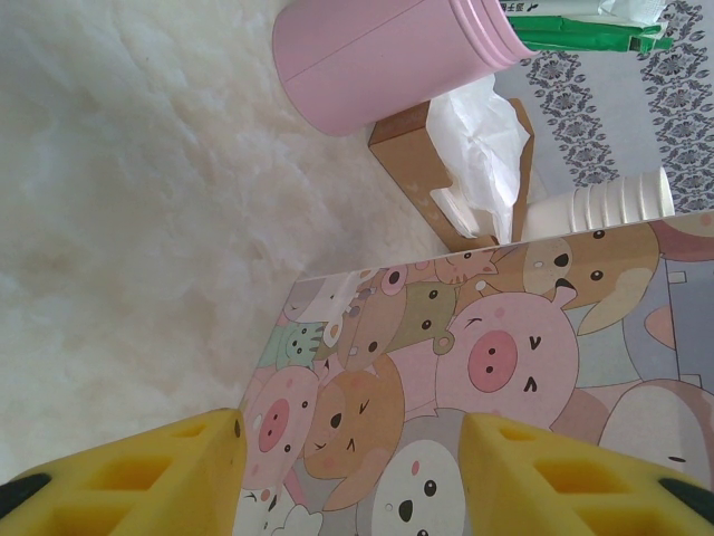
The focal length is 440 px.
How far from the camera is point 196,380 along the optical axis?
246 millimetres

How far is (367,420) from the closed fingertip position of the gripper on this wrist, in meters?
0.109

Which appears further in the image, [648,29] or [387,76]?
[387,76]

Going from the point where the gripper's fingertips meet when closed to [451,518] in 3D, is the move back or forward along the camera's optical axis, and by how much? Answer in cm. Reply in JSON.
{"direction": "forward", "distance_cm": 5.6}

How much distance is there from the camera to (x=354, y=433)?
0.649 feet

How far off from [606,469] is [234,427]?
6.5 centimetres

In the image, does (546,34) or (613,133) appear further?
(613,133)

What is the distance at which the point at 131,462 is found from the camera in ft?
0.233

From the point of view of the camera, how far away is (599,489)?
0.223 ft

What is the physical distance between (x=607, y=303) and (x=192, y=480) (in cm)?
15.2

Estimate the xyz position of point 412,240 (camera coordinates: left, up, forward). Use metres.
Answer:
(-0.061, 0.030, 0.427)

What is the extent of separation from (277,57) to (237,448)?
29.4 centimetres

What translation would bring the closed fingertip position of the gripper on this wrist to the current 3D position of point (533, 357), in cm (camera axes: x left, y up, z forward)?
(-6.9, 0.2, 7.1)

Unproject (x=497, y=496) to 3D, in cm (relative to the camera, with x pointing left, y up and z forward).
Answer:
(-2.4, -3.7, 7.2)

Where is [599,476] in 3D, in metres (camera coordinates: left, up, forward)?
(-0.039, -0.032, 0.068)

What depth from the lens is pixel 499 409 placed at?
16.1cm

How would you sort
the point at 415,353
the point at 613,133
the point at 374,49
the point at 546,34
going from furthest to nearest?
1. the point at 613,133
2. the point at 374,49
3. the point at 546,34
4. the point at 415,353

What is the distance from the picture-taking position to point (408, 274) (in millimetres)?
239

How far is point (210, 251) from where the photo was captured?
0.261 m

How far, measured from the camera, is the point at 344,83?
297 mm

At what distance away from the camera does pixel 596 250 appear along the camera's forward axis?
0.574ft

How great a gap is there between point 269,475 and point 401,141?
272 mm

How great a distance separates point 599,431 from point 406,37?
0.742ft

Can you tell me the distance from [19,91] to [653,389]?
0.278 meters

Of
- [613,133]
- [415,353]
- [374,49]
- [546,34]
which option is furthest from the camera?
[613,133]

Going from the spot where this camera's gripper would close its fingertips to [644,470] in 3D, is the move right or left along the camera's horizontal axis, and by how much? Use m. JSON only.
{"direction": "right", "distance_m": 0.044}

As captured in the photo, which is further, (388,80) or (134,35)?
(388,80)
